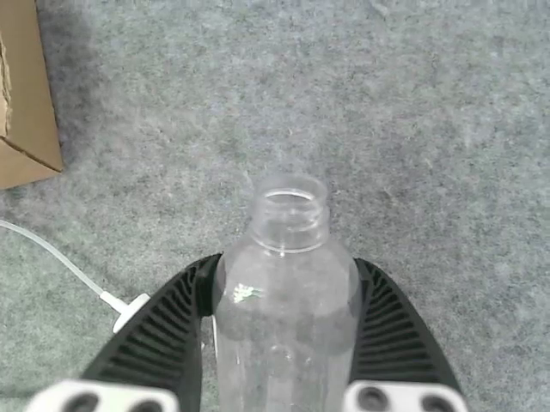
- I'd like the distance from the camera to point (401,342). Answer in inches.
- Estimated at 3.6 in.
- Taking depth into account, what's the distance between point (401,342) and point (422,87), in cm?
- Around 18.3 cm.
